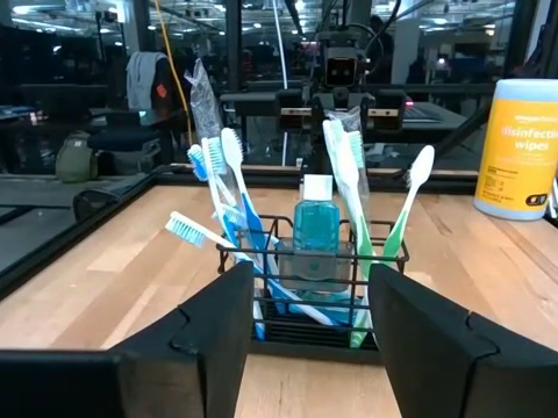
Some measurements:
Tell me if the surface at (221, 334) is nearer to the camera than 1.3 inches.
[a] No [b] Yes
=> a
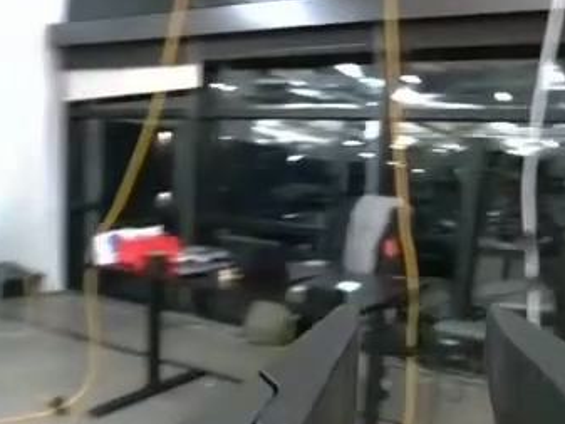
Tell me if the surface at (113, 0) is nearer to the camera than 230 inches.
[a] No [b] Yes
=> b
